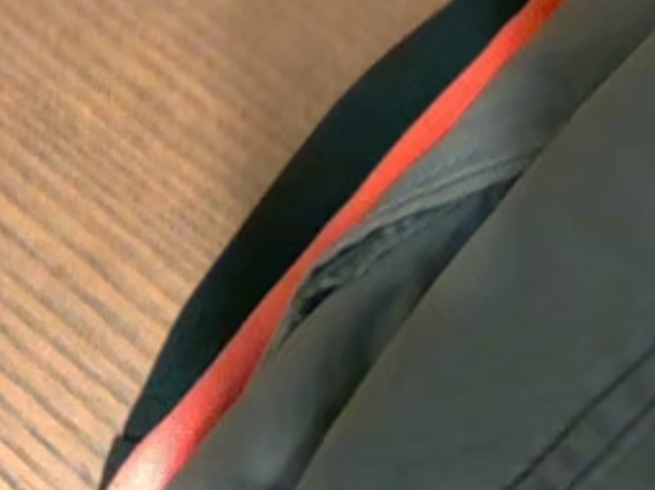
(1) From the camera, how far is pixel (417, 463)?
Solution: Close to 0.137 m.
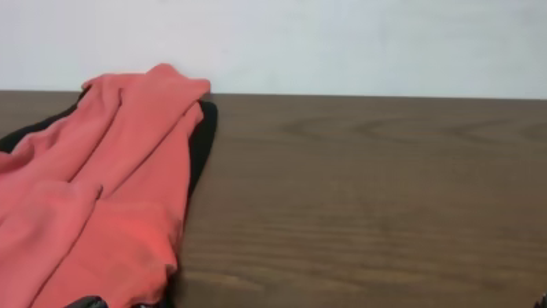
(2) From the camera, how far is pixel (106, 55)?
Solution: Close to 0.622 m.
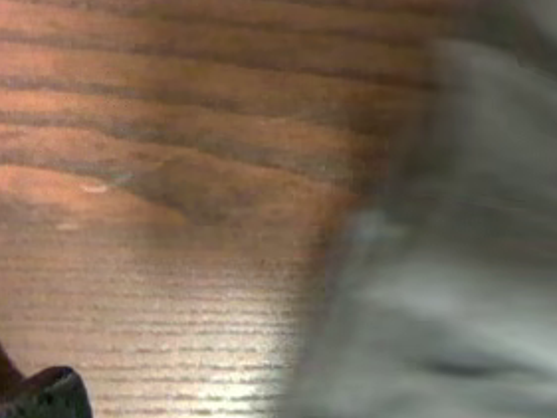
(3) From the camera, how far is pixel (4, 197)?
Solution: Close to 0.188 m.
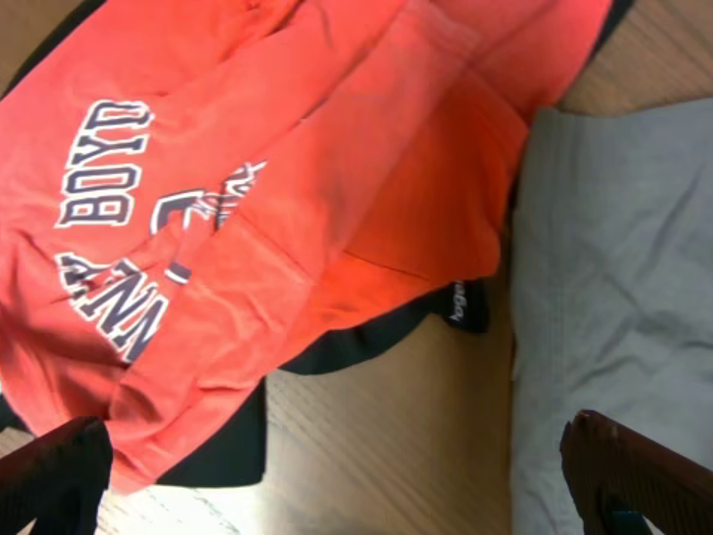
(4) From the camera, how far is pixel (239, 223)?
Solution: Close to 0.278 m.
